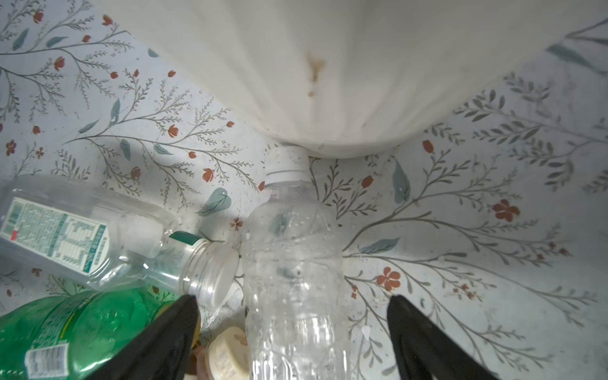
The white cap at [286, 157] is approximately 1 inch in width.
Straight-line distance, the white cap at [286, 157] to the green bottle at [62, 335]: 7 inches.
